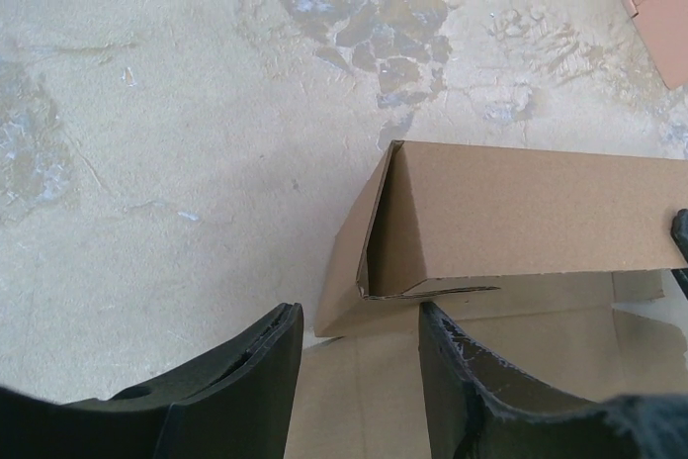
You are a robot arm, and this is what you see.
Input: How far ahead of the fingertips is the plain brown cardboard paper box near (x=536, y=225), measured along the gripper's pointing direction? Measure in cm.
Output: 1.7
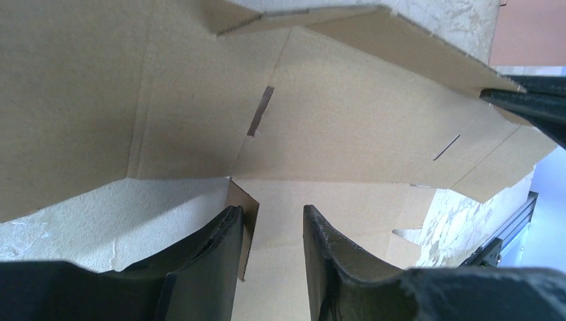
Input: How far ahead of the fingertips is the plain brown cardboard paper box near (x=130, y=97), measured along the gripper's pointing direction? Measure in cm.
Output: 1.9
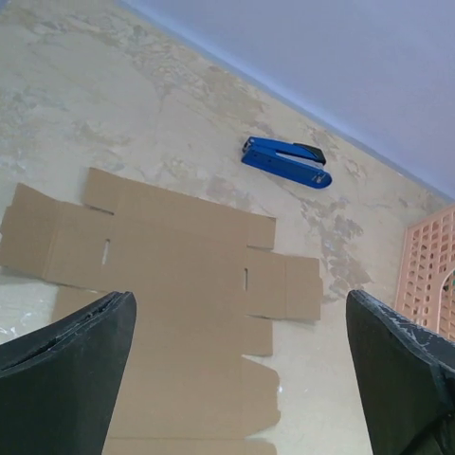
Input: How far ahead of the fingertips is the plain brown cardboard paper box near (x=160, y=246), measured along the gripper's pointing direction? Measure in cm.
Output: 23.4
